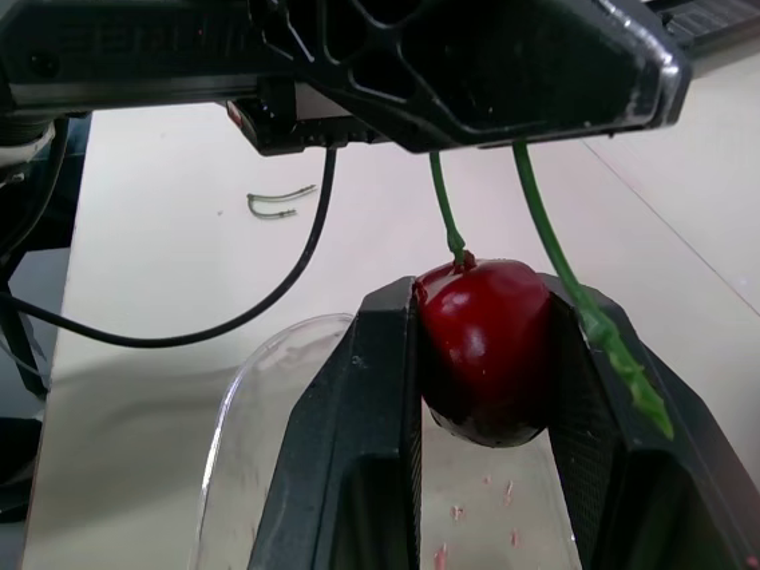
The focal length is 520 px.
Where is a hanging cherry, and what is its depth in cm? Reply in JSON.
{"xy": [483, 353], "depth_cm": 7.4}
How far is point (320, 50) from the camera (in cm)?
7.0
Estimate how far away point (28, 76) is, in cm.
8.5
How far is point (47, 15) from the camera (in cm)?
8.4
